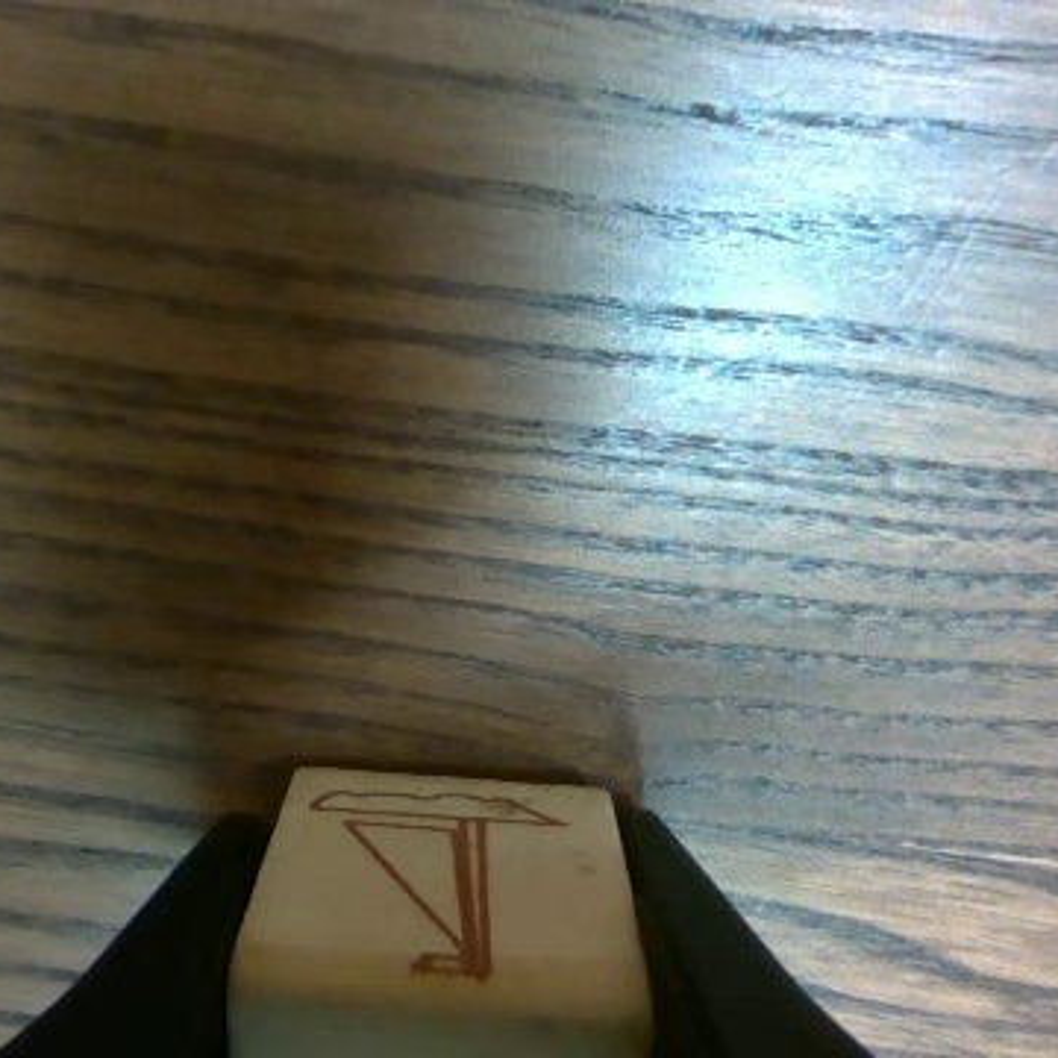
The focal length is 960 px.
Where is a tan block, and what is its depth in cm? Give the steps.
Position in the image: (439, 938)
Edge pixels: (248, 913), (633, 913)
Size in pixels = 633 − 248 = 385 px
Real size ≈ 3.1 cm
Distance from the camera = focal length × real size ÷ size in pixels = 960 × 3.1 ÷ 385 = 7.7 cm
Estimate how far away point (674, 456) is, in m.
0.088
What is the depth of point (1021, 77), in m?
0.079
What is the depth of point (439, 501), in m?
0.089
